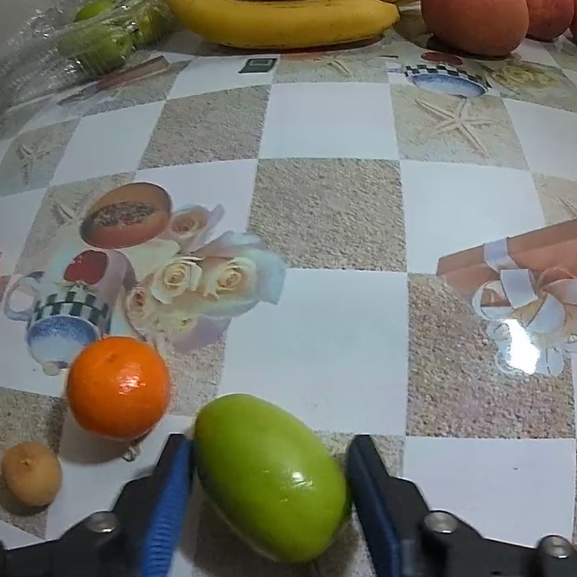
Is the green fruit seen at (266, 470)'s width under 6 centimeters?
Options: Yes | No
Yes
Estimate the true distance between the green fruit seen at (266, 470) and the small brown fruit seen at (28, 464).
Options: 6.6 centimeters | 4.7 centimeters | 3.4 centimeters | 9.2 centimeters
9.2 centimeters
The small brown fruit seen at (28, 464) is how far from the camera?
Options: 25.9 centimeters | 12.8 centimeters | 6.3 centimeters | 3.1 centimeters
12.8 centimeters
